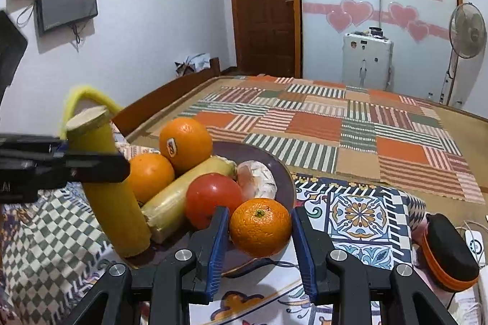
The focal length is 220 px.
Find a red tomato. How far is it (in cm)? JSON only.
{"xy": [209, 191], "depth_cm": 16.3}
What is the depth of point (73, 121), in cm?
10.8
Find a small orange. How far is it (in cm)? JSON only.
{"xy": [259, 228], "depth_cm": 10.6}
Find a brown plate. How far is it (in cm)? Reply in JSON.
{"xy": [237, 152], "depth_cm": 27.8}
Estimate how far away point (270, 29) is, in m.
2.342
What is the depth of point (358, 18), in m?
1.490
